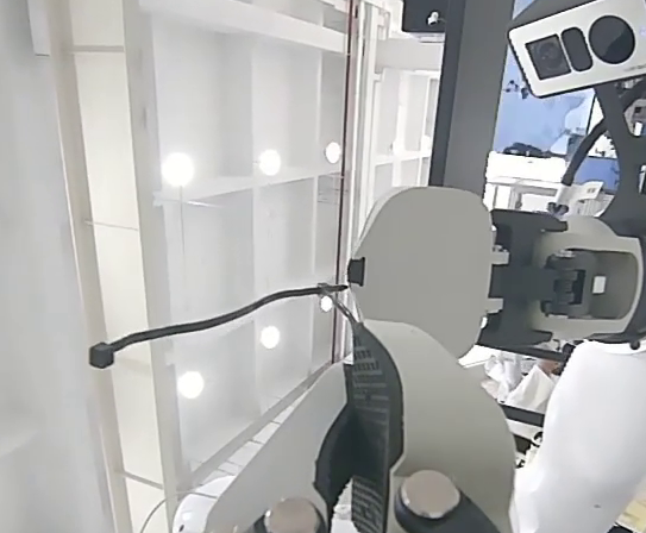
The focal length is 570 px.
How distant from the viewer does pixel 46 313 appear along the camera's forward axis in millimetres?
3541

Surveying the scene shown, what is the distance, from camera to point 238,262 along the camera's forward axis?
169.77 inches

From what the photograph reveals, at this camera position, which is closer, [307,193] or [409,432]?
[409,432]

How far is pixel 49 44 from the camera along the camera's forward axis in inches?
124.58

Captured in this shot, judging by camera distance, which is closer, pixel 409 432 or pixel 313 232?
pixel 409 432

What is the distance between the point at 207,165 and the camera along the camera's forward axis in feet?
13.066

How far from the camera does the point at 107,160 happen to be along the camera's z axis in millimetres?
3344

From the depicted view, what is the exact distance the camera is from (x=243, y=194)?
14.045 ft

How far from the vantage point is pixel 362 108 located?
4.655 meters

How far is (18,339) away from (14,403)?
382 mm

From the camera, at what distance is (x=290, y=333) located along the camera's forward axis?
4.877 meters

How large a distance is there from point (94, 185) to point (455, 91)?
295.7 cm

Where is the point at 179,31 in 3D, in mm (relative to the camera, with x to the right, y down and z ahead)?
(-891, -1374, 3677)

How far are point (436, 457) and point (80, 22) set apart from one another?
3.639 m

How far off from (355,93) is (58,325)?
8.839ft

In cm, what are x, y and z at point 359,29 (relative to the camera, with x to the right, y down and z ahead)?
(23.1, -167.4, 434.9)

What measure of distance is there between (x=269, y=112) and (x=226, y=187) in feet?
2.413

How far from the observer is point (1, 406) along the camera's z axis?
11.019 feet

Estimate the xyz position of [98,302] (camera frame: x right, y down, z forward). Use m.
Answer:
(-1.382, 0.261, 3.572)

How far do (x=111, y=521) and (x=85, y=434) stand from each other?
733 millimetres
